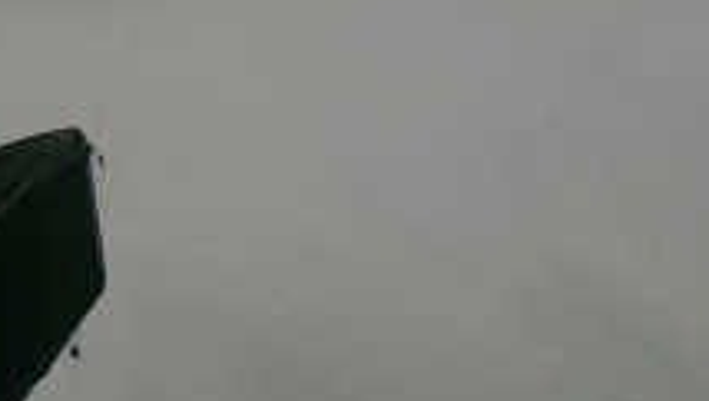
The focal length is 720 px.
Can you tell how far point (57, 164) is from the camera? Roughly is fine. About 8 centimetres.
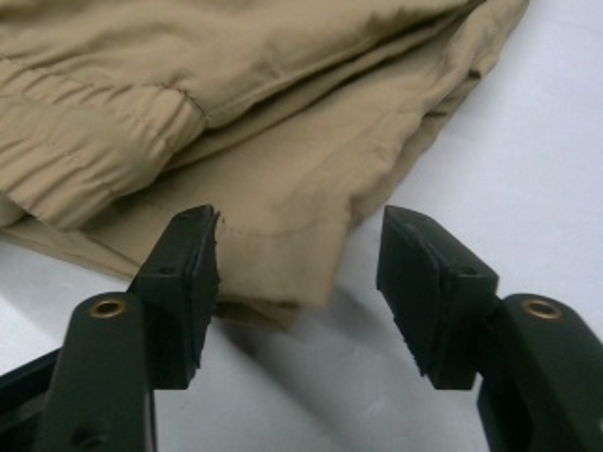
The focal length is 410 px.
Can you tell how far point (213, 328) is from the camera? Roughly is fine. About 10 centimetres.
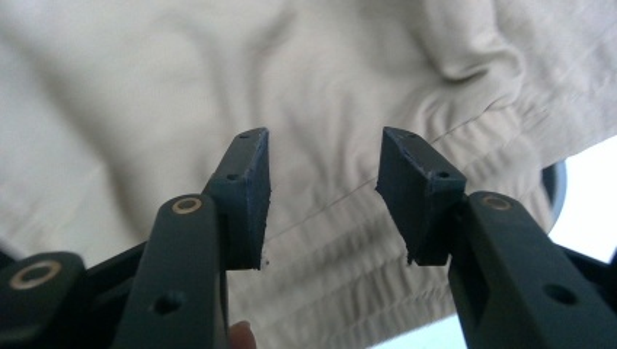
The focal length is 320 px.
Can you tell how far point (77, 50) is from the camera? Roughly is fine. About 19 centimetres.
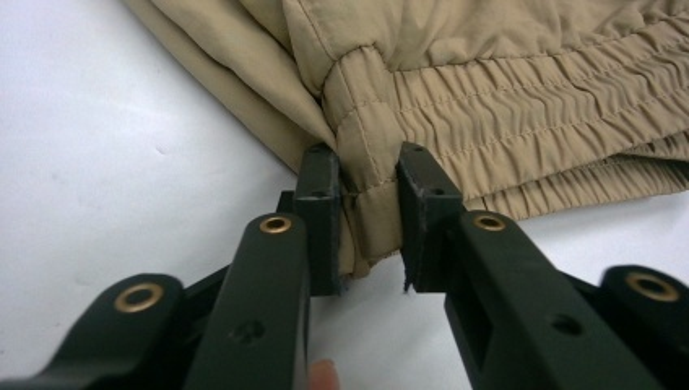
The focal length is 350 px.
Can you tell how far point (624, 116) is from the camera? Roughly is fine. About 13 centimetres.
